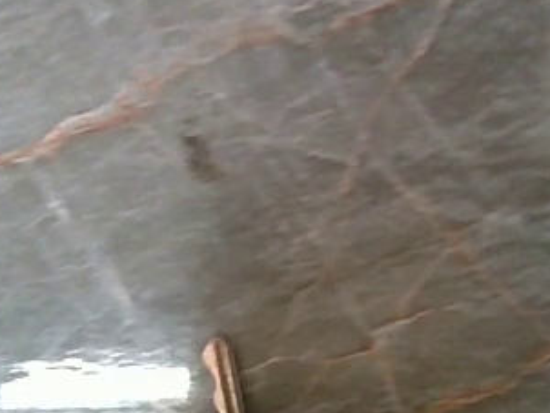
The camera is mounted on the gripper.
Measured point to point, the spot at 157,215 and the key at 223,388 are 2.4cm apart.
From the lens, the key at 223,388 is about 9.3cm away.
The depth of the spot at 461,353 is 8.7cm.
From the lens, the spot at 157,215 is about 8.9cm away.
The spot at 88,366 sits 9.7cm from the camera.
In this image, the depth of the spot at 479,64 is roughly 7.7cm.
In the real scene, the spot at 144,171 and the spot at 88,366 are separated by 2.9cm, point to point.
